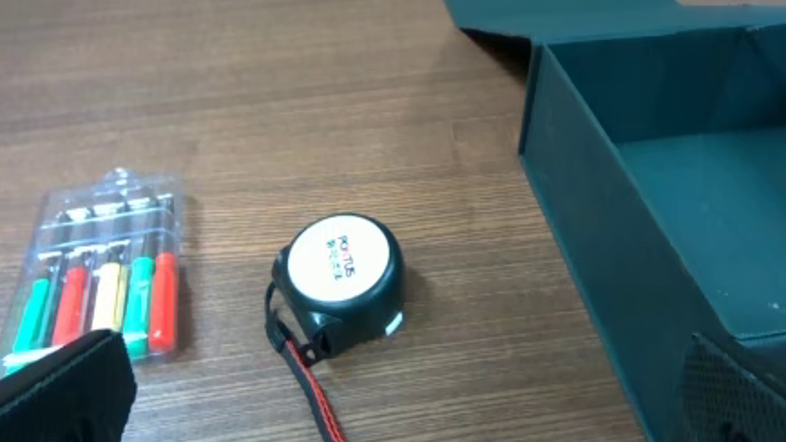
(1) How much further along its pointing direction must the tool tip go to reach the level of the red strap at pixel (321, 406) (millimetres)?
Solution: 95
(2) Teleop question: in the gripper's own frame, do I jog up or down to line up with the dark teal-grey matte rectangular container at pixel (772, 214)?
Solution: down
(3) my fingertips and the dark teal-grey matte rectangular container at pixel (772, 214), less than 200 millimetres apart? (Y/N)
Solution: N
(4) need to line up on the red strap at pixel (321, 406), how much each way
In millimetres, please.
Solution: left by 35, down by 123
